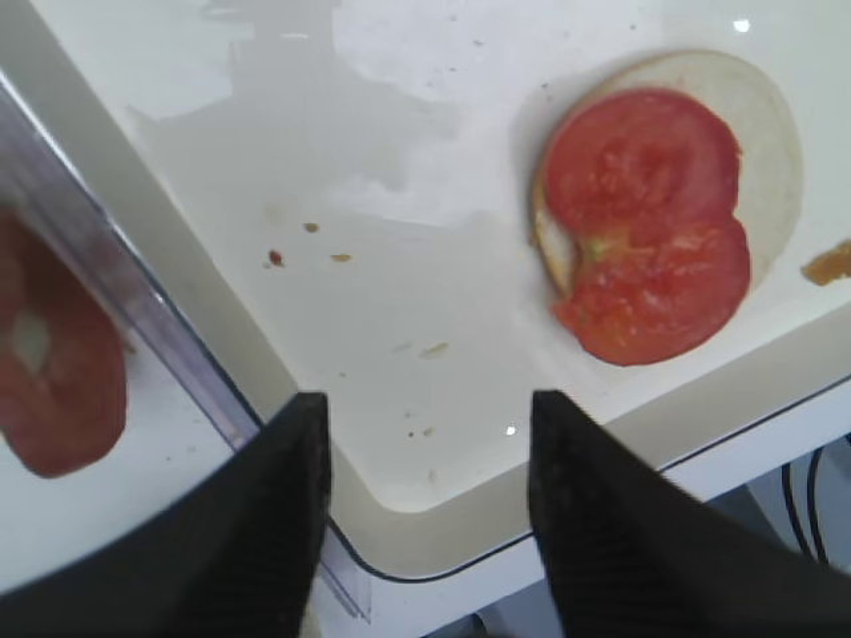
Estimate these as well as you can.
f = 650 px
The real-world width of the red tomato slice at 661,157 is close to 4 centimeters.
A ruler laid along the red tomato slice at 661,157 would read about 5 centimeters.
